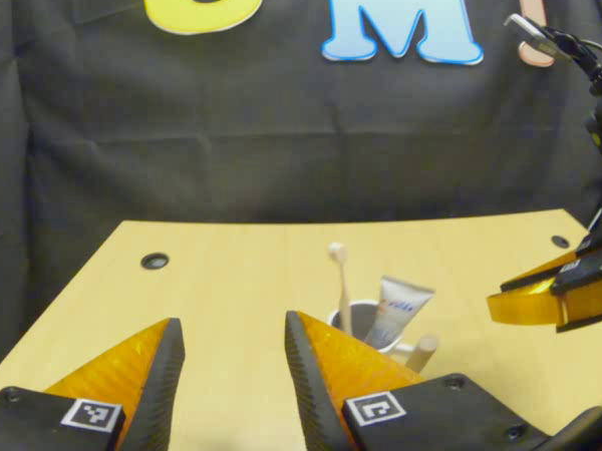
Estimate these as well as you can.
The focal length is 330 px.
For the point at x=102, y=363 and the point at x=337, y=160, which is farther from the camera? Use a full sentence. Between the point at x=337, y=160 and the point at x=102, y=363, the one that lies farther from the camera is the point at x=337, y=160.
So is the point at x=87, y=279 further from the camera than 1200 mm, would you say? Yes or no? No
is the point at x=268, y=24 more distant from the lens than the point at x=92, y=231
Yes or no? No
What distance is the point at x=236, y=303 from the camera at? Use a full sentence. The range from the camera to the point at x=236, y=303 is 475 mm.
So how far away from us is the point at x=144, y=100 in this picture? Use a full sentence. Judging by eye, the point at x=144, y=100 is 619 mm from the camera.
